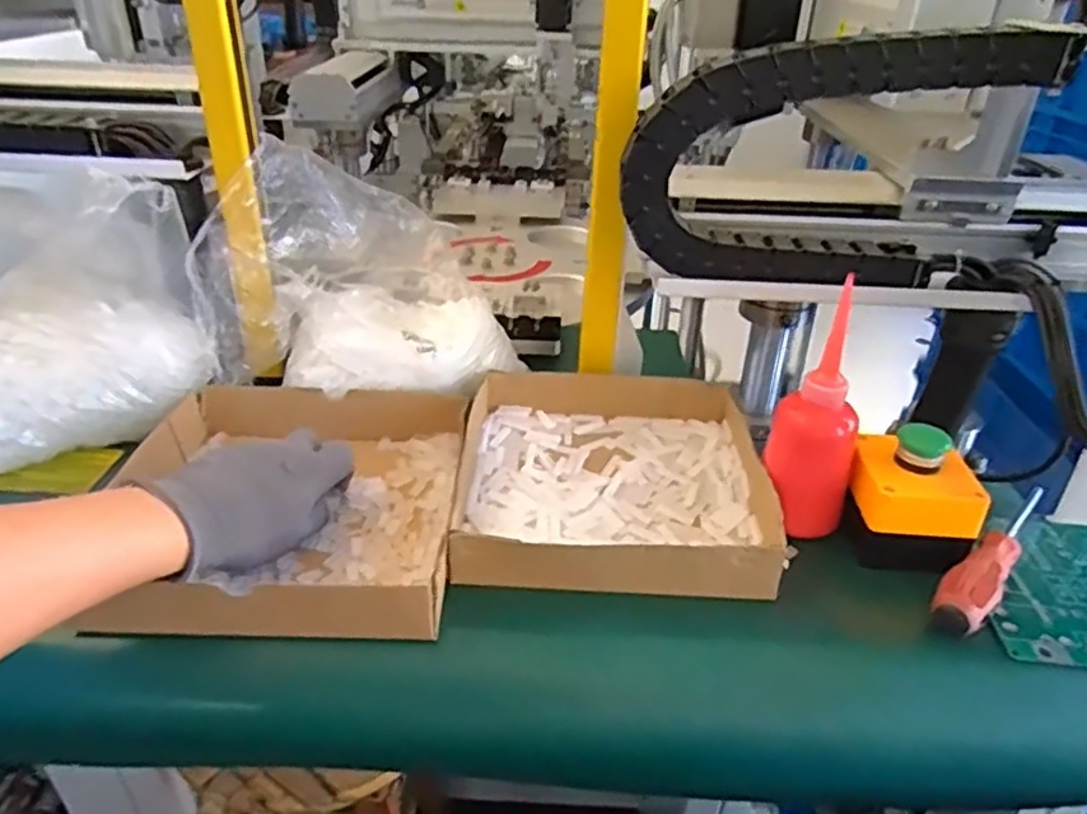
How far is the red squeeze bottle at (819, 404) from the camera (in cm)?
51.8
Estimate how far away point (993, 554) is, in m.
0.505
